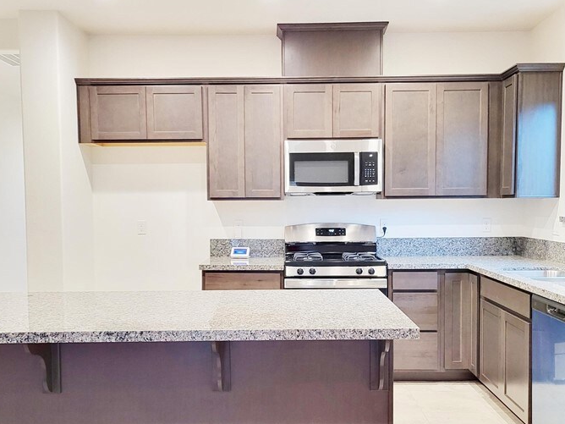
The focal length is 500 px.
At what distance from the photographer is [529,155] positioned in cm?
365

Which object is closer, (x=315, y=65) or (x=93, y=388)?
(x=93, y=388)

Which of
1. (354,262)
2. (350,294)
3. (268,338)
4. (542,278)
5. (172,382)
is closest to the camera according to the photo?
(268,338)

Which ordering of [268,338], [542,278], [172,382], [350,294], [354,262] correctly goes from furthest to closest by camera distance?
[354,262] → [542,278] → [350,294] → [172,382] → [268,338]

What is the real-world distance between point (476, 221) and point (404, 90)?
4.13 feet

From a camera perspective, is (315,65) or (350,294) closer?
(350,294)

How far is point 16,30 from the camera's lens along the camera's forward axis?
12.9ft

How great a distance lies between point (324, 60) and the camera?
4.02 metres

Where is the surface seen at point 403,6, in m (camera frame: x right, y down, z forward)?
(0.87, -1.46, 3.64)

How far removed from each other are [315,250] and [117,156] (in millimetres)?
1860

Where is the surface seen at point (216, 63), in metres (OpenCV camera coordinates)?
(-0.54, -1.23, 4.22)

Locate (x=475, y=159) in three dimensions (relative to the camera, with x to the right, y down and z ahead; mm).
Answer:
(1497, -403, 3886)

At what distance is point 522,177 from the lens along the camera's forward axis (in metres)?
3.65

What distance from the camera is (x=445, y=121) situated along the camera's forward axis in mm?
3886

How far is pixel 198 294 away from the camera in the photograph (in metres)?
2.34

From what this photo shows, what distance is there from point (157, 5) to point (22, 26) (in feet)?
3.27

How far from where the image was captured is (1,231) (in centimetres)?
520

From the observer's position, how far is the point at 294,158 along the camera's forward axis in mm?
3897

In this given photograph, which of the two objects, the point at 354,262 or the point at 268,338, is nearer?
the point at 268,338

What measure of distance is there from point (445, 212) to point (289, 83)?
1676mm

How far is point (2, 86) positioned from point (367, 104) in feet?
12.2

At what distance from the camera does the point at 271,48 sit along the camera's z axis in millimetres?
4203

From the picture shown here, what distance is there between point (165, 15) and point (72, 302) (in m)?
2.45
